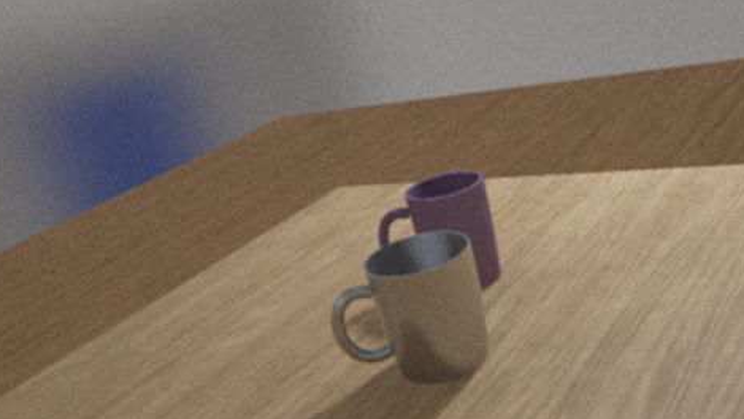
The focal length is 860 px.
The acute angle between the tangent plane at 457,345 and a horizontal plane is 84 degrees.
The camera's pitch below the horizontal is 17 degrees.
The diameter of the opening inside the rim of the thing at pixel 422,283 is 0.08 m.
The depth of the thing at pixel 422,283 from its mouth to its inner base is 0.08 m.
